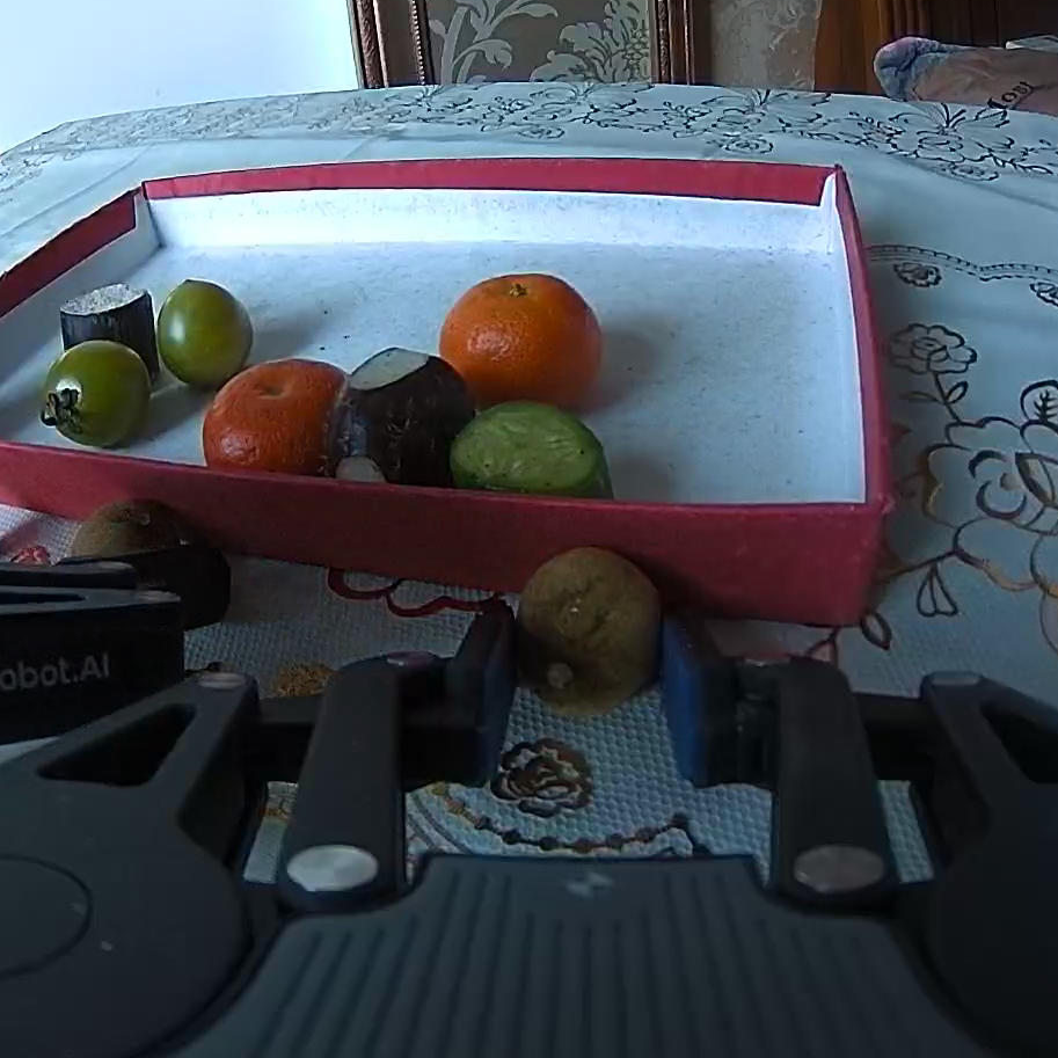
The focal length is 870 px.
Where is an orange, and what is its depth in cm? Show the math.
Position in the image: (518, 338)
Endpoints: (441, 337), (602, 343)
Apparent size = √((602 - 441)² + (343 - 337)²) = 161 px
Physical size ≈ 4.2 cm
Depth = focal length × physical size / apparent size = 870 × 4.2 / 161 = 22.7 cm
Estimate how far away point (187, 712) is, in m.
0.08
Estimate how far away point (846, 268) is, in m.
0.26
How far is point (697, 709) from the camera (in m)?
0.10
